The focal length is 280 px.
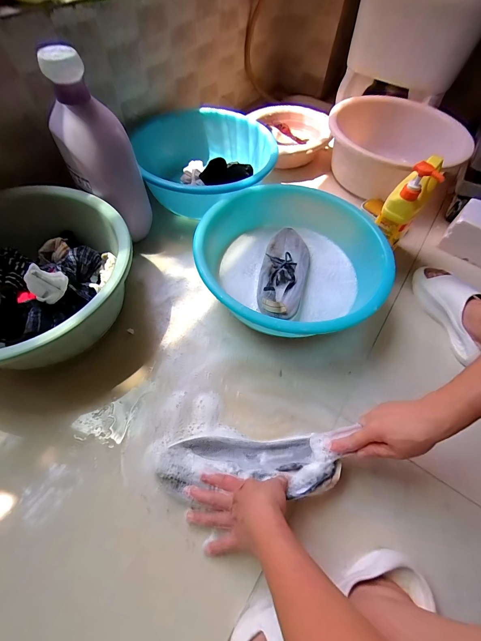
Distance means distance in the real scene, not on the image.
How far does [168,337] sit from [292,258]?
0.32m

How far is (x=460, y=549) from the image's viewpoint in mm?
418

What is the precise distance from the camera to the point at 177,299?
0.62 meters

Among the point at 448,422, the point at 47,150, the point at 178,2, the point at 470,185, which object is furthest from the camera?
the point at 470,185

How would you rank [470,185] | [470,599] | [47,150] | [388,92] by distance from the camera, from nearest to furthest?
[470,599] < [47,150] < [470,185] < [388,92]

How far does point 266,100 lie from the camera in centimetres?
100.0

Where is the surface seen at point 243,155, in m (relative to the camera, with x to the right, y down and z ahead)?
(0.008, -0.490, 0.830)

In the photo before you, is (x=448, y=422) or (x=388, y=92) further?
(x=388, y=92)

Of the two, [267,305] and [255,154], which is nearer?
[267,305]

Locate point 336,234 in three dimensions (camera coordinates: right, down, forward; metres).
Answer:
(0.223, -0.200, 0.651)

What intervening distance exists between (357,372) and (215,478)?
1.060 feet

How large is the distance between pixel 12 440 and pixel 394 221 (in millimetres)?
794

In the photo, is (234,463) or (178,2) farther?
(178,2)

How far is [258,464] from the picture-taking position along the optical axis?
1.414 feet

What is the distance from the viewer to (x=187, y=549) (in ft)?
1.32

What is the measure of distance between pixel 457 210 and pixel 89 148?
0.89m

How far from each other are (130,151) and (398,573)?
0.83 meters

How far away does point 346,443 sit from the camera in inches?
16.15

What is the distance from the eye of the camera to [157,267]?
2.177 feet

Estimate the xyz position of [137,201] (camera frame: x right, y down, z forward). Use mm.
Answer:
(-230, -268, 628)

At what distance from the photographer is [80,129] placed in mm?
489

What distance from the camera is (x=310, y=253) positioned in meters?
0.64

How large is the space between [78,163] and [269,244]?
15.80 inches
